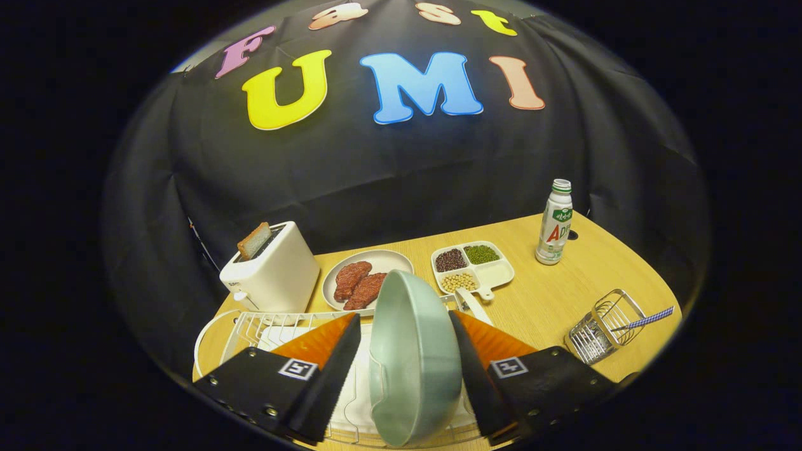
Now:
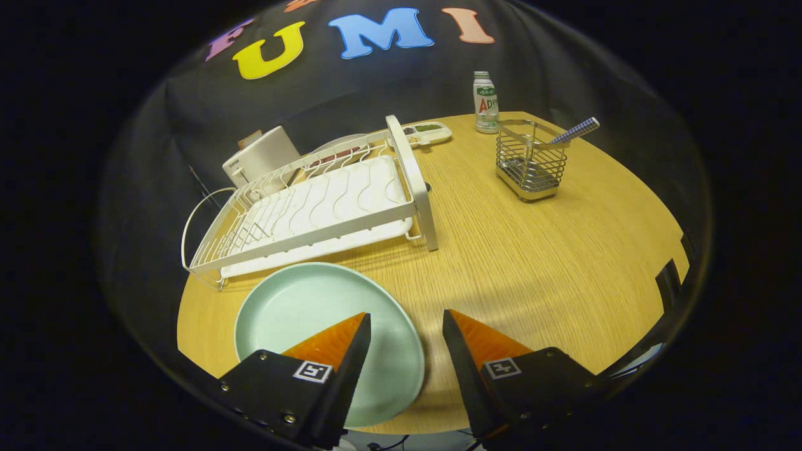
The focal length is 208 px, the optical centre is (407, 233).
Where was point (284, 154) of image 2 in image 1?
[299, 267]
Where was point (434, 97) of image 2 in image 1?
[478, 190]
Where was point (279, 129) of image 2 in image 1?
[292, 227]
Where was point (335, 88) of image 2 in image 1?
[364, 170]
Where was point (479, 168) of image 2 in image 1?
[549, 329]
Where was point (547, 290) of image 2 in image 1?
out of view
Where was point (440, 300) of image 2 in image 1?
out of view
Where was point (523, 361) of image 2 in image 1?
on the gripper
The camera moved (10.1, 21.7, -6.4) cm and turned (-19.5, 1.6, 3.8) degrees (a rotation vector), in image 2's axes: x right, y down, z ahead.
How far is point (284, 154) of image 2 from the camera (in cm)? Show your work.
In image 1: (299, 267)
Lens distortion: too large to triangulate
Estimated depth ≈ 46.7 cm
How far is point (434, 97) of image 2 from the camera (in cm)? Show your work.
In image 1: (478, 190)
Lens distortion: too large to triangulate
Estimated depth ≈ 65.1 cm
